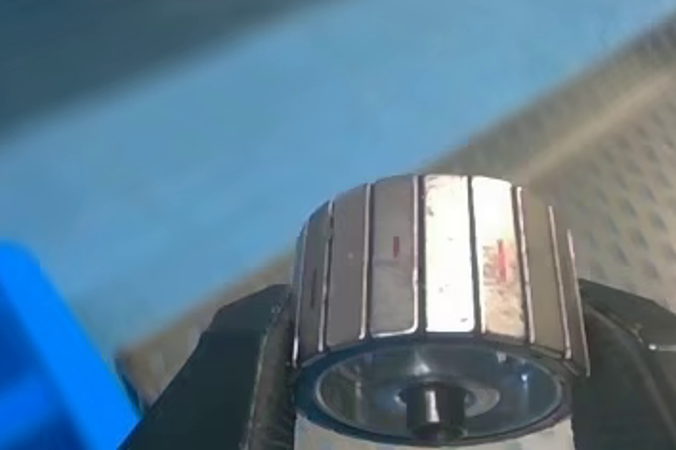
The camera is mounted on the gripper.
(1) How wide is the metal roller from the gripper's point of view?
Solution: 1.4 inches
(2) In this picture, how far from the camera is the metal roller?
Solution: 3.4 inches
